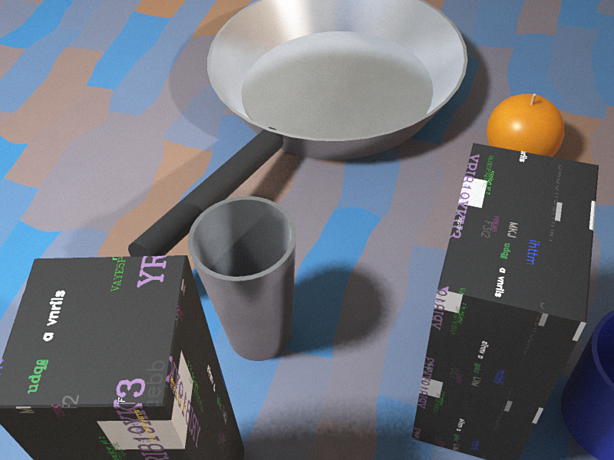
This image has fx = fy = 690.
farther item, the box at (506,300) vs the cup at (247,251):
The cup.
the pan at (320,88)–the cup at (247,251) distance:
258 millimetres.
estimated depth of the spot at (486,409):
387 millimetres.
